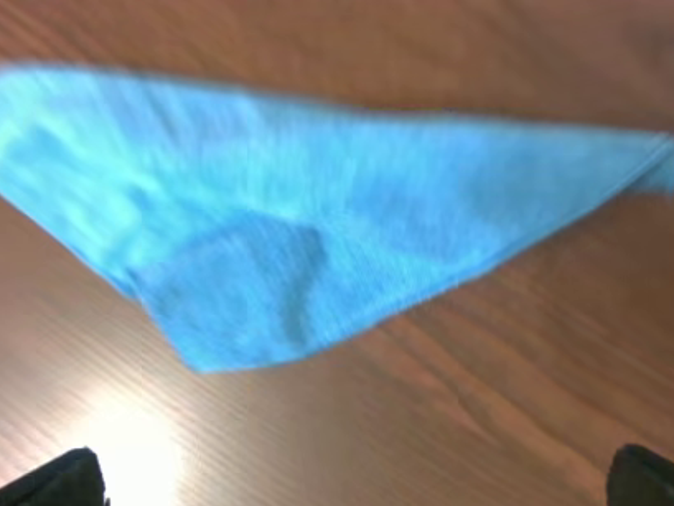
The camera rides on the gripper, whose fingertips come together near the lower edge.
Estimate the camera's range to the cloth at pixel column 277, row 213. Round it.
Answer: Estimated at 31 cm.
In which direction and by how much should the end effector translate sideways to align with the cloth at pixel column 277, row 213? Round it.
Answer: 4 cm left, roughly.
